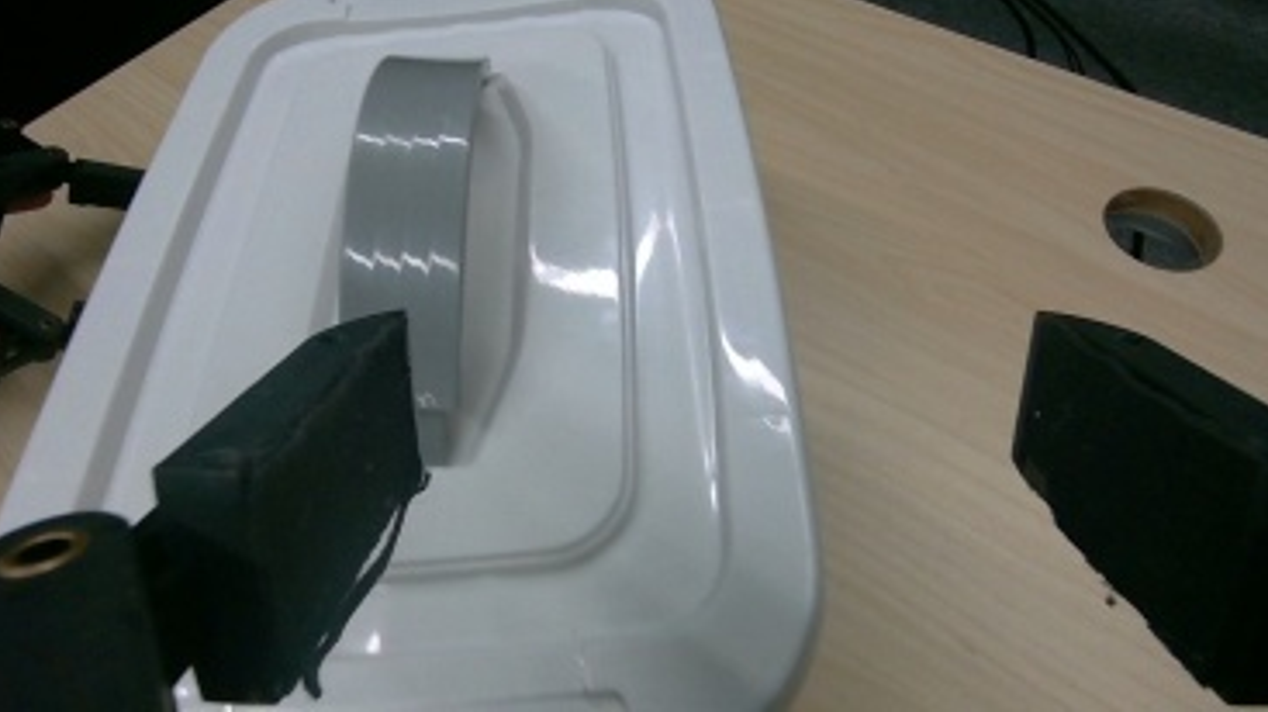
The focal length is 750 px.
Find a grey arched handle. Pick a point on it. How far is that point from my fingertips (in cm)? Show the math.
Where the fingertips would meet: pixel (710, 354), depth ~ 11.2 cm
Grey arched handle: pixel (402, 271), depth ~ 17.1 cm
Forward = object depth - fingertip depth = 17.1 - 11.2 = 5.9 cm
Right of the fingertips ~ -6.5 cm
Down from the fingertips ~ -1.5 cm
Total distance = sqrt(forward**2 + right**2 + down**2) = sqrt(5.9**2 + (-6.5)**2 + (-1.5)**2) = 8.9 cm
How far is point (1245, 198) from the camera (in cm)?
34.9
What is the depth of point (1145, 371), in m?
0.075
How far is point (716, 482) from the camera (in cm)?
15.6
